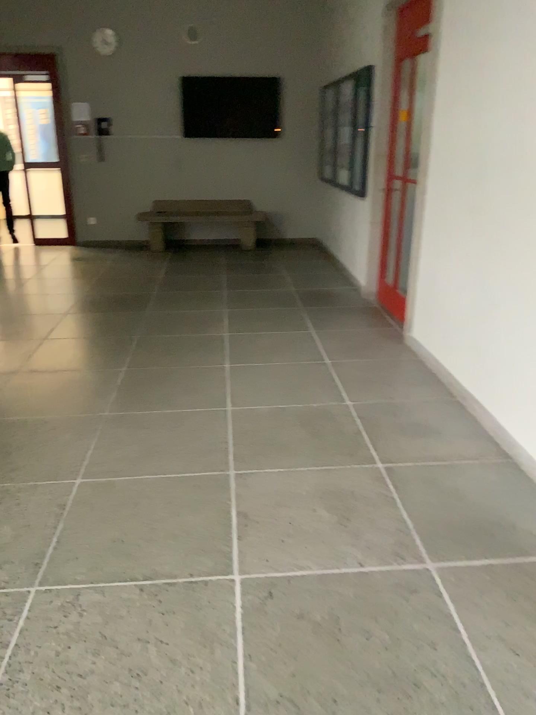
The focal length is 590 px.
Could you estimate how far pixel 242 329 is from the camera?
15.2 ft

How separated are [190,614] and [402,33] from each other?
3.91 meters

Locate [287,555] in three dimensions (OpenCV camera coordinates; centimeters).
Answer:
(8, 75, 215)

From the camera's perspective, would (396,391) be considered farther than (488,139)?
Yes

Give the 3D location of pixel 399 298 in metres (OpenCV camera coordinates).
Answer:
(1.01, -0.39, 4.49)

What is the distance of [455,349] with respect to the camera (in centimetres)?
354

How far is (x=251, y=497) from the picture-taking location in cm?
250

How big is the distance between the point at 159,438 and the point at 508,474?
65.7 inches

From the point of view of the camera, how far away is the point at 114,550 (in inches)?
85.7

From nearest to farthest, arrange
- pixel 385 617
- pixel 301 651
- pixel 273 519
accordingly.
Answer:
pixel 301 651 → pixel 385 617 → pixel 273 519

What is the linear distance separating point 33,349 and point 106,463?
181 centimetres

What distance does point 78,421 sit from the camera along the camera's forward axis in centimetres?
316

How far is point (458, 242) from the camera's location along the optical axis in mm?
3447

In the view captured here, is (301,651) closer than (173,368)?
Yes

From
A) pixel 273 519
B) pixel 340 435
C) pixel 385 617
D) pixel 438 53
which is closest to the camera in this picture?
pixel 385 617

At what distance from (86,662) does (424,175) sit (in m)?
3.38

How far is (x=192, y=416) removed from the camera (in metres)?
3.22

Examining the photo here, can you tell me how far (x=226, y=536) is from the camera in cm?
226

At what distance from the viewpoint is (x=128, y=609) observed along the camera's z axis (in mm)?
1907

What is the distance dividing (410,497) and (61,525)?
143 centimetres

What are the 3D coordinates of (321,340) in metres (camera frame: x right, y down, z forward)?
(0.40, -0.07, 4.38)

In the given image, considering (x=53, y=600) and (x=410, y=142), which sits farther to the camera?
(x=410, y=142)

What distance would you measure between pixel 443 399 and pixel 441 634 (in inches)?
70.3
